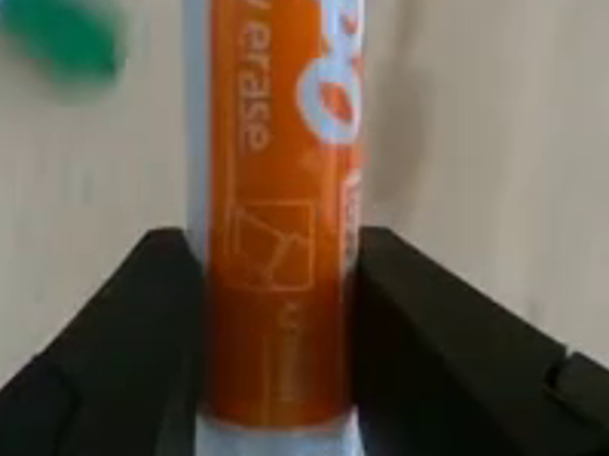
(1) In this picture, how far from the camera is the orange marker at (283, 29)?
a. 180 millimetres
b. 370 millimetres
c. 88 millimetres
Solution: c
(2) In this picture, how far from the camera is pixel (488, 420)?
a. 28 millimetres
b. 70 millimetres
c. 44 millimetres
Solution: b
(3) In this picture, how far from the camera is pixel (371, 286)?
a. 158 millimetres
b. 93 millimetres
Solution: b
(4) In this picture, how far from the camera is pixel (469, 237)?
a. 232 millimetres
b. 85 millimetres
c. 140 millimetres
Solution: a
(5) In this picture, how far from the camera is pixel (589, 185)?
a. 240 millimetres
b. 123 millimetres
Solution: a
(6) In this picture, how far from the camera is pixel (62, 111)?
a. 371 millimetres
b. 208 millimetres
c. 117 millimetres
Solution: b
